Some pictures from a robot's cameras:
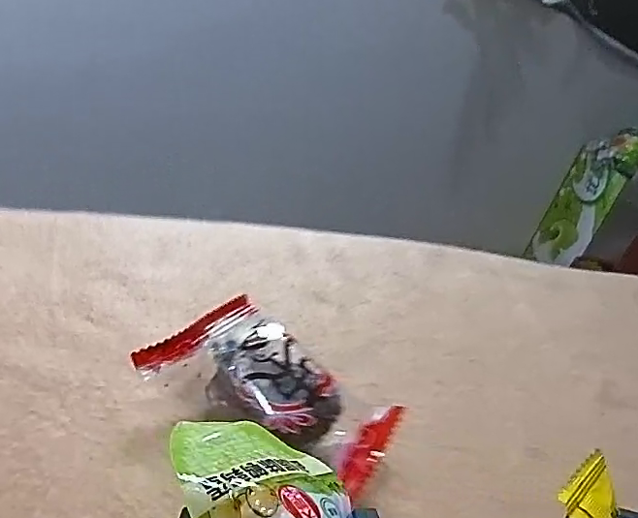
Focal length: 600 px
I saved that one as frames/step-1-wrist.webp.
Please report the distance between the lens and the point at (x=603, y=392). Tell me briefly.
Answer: Somewhere near 30.7 cm.
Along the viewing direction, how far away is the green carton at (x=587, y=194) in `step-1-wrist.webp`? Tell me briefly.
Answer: 94.5 cm.
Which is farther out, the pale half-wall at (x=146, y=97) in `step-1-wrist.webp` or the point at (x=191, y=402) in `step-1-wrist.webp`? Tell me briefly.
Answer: My answer is the pale half-wall at (x=146, y=97) in `step-1-wrist.webp`.
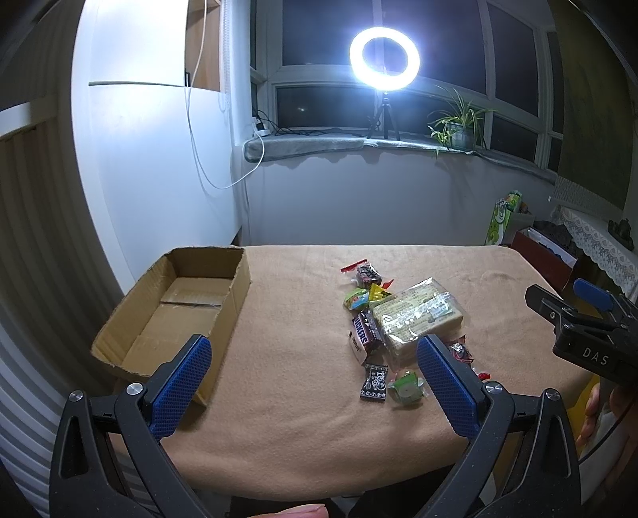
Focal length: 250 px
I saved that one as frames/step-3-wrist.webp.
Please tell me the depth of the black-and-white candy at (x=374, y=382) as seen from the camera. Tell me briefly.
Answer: Roughly 25.3 cm from the viewpoint.
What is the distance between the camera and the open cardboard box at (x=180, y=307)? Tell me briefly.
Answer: The open cardboard box at (x=180, y=307) sits about 36.4 cm away.
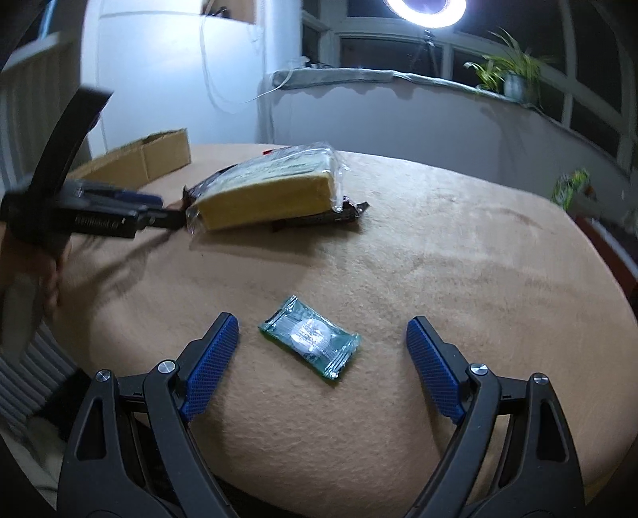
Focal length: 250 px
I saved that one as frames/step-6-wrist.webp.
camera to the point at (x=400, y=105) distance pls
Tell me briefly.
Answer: About 64.4 cm.
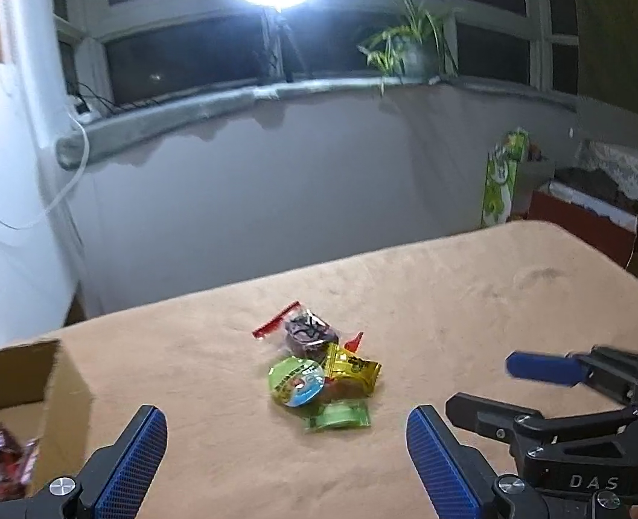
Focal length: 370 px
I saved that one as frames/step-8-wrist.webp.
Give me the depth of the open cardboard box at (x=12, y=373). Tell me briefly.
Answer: Around 23.9 cm.
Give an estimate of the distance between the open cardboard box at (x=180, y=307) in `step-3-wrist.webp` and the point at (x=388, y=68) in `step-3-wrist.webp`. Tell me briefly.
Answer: Approximately 100.4 cm.
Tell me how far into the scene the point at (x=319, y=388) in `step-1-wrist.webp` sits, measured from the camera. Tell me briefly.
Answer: It's about 18.9 cm away.
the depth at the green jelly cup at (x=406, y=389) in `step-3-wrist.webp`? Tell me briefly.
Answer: Roughly 22.8 cm from the viewpoint.
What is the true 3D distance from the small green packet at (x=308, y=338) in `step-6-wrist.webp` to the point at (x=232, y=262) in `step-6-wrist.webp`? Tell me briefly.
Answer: Just about 8.1 cm.
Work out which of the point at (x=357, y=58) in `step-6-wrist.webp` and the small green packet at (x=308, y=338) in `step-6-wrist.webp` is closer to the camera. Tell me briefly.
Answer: The small green packet at (x=308, y=338) in `step-6-wrist.webp` is the nearer one.
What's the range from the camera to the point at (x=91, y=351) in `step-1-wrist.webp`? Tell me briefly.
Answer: The depth is 20.8 cm.
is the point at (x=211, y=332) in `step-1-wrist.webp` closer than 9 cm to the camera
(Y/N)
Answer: N
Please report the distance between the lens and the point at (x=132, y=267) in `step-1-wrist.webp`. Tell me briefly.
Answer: About 25.8 cm from the camera.
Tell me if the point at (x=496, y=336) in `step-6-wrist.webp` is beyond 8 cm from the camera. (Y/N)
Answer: Y
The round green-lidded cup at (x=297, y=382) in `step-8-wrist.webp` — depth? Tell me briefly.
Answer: I'd estimate 26.1 cm.
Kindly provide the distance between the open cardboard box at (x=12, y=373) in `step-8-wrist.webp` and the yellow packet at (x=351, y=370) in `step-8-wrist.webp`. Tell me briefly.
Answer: Close to 30.4 cm.
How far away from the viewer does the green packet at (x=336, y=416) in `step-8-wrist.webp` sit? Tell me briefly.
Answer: The camera is 24.9 cm from the green packet at (x=336, y=416) in `step-8-wrist.webp`.
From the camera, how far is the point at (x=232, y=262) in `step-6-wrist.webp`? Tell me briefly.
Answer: It's about 16.0 cm away.
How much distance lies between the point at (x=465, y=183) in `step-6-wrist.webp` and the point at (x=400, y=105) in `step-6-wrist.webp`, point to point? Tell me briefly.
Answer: That's roughly 49.4 cm.
